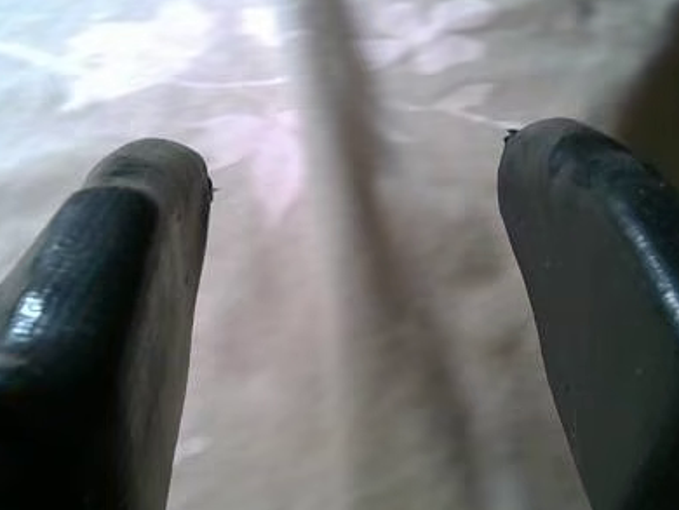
How far does the surface at (262, 187) sit from the surface at (385, 343)?
1. 113 mm 2. 55 mm
2
what's the real distance the surface at (493, 122) to the surface at (342, 441)
1. 47 mm 2. 92 mm 3. 24 mm 4. 12 mm
2
distance the surface at (127, 80) and the surface at (439, 63)
1. 63 mm 2. 93 mm 3. 43 mm
2
Guess how far the surface at (342, 441) is from the lens.
1. 86 mm 2. 143 mm
2
Who's closer to the camera, the surface at (493, 122) or the surface at (385, 343)?
1. the surface at (493, 122) 2. the surface at (385, 343)
2
